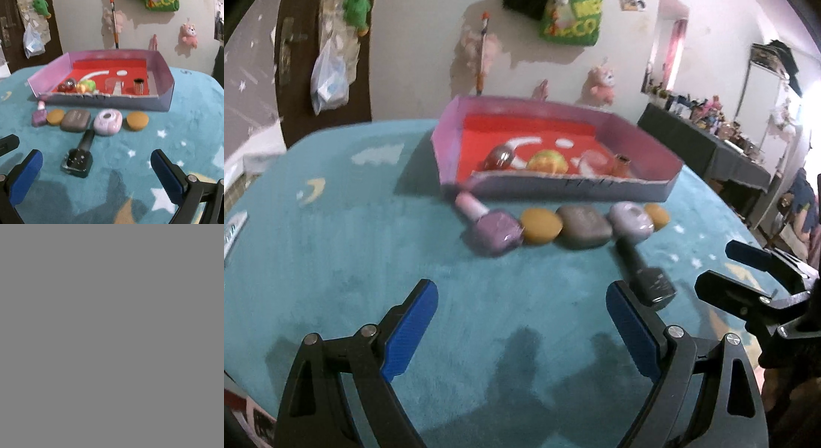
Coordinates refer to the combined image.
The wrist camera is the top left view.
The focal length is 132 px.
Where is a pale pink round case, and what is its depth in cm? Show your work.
Location: (108, 125)
Edge pixels: (93, 122), (122, 122)
Apparent size = 122 - 93 = 29 px
Real size: about 4.5 cm
Distance from the camera = focal length * real size / apparent size = 132 * 4.5 / 29 = 20.5 cm
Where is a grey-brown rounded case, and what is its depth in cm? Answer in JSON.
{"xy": [75, 123], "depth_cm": 21.9}
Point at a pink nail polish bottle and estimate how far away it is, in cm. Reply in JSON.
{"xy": [39, 116], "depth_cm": 24.8}
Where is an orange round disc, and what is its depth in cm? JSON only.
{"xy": [55, 116], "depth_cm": 24.4}
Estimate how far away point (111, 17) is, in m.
0.982
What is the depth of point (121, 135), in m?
0.208
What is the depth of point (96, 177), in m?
0.158
